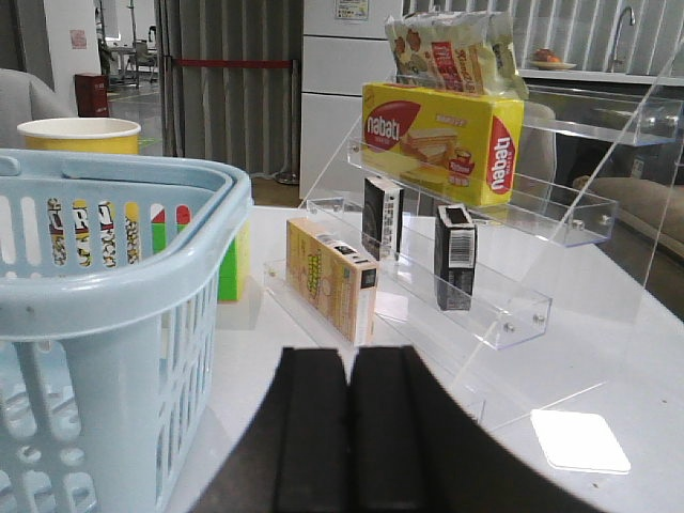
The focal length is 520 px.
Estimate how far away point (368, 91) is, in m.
0.577
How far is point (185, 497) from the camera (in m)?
0.334
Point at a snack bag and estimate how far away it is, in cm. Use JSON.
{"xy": [454, 48], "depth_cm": 49.7}
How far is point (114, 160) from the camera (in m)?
0.387
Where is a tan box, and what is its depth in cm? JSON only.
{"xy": [332, 278], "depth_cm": 50.8}
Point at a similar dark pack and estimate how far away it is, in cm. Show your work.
Pixel: (382, 217)
Opposite edges: (379, 260), (383, 179)
Apparent span = sqrt((383 - 379)^2 + (260 - 179)^2) = 81 px
True span ≈ 7.9 cm
Distance = focal length * true span / apparent span = 520 * 7.9 / 81 = 50.7 cm
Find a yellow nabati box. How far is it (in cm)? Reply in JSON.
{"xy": [444, 133], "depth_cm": 48.2}
